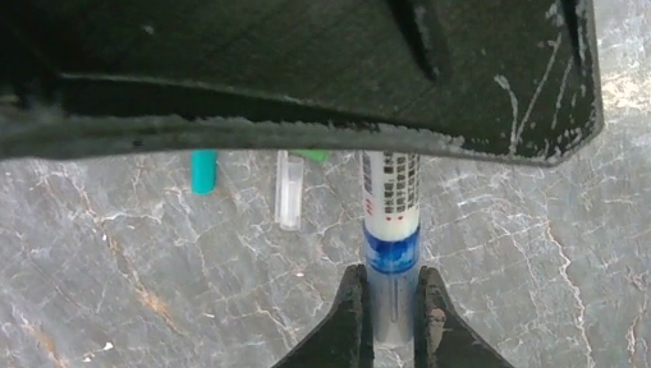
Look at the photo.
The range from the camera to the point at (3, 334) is sixteen inches.
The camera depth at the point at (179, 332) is fifteen inches.
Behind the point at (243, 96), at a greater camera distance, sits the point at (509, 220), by nine inches.
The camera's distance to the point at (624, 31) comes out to nine inches.
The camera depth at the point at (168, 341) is fifteen inches.
